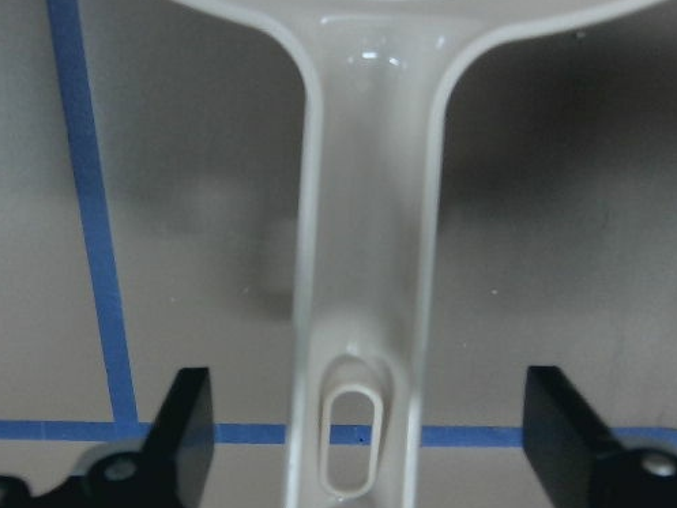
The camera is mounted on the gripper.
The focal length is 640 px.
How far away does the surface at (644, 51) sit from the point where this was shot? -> 0.193 m
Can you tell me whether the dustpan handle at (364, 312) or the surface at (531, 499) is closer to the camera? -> The dustpan handle at (364, 312)
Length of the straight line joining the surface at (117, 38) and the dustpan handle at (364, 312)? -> 0.119 m
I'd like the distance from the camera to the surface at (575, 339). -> 0.234 m
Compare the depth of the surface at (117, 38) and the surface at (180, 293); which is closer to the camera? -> The surface at (117, 38)
